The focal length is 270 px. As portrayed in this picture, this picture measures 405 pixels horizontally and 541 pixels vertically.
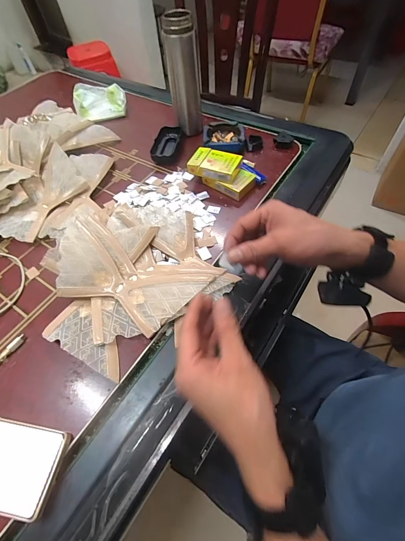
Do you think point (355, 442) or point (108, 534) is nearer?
point (108, 534)

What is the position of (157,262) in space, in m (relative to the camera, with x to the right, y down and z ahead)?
(-0.072, -0.013, 0.434)

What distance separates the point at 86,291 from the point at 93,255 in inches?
2.05

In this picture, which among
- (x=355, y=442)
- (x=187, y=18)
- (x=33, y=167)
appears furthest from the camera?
(x=33, y=167)

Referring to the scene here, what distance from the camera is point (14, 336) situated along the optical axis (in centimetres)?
38.0

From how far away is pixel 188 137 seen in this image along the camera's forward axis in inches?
24.85

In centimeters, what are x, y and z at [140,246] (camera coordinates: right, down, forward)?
(-9.7, -3.7, 42.8)

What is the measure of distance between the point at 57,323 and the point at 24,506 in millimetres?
192

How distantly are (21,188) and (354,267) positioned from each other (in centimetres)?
57.2

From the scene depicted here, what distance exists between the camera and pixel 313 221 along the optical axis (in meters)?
0.298

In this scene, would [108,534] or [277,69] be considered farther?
[277,69]

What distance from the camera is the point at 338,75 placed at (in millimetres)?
2246

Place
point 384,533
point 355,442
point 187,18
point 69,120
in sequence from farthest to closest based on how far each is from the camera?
point 69,120 > point 187,18 > point 355,442 > point 384,533

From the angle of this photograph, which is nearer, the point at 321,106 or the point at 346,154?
the point at 346,154

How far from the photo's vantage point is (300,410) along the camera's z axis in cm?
50.2

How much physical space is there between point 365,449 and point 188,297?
27.3 cm

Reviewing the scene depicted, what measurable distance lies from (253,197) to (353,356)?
36.8 cm

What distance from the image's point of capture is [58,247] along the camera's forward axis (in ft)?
1.280

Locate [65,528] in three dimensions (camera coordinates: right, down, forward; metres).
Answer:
(-0.140, 0.261, 0.277)

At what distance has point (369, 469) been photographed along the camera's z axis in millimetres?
291

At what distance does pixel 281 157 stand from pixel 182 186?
222 millimetres

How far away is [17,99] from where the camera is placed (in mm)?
825

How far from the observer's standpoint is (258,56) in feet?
5.695
